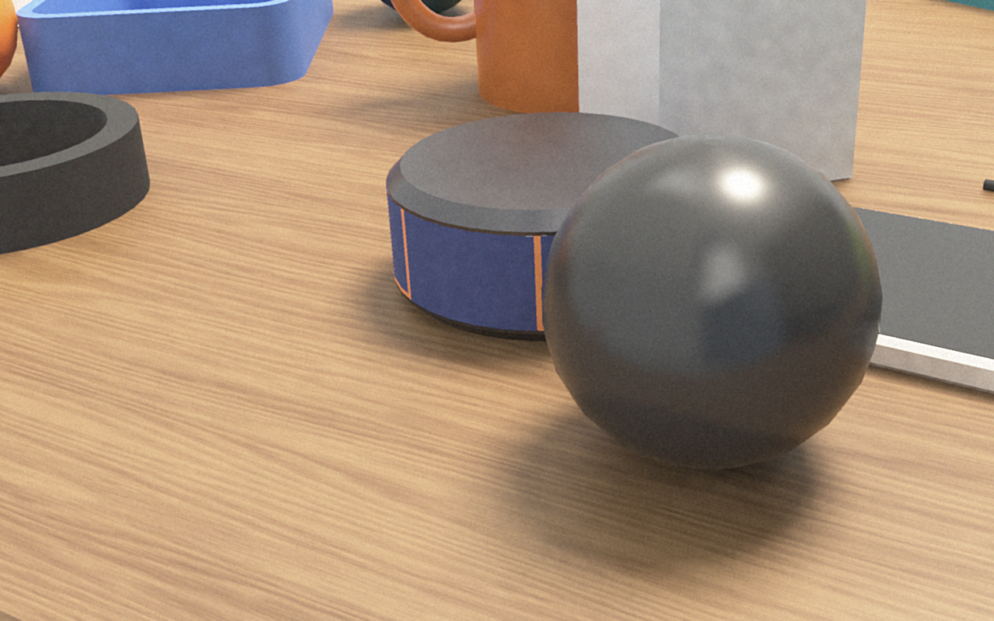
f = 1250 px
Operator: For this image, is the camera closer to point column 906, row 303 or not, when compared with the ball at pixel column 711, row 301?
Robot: nope
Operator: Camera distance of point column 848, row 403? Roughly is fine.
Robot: 278 mm
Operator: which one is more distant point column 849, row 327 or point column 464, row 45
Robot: point column 464, row 45
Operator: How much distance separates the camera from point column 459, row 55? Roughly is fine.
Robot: 565 mm
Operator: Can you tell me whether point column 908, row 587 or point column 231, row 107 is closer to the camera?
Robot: point column 908, row 587
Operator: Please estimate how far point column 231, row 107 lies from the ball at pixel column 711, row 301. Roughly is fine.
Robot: 334 mm
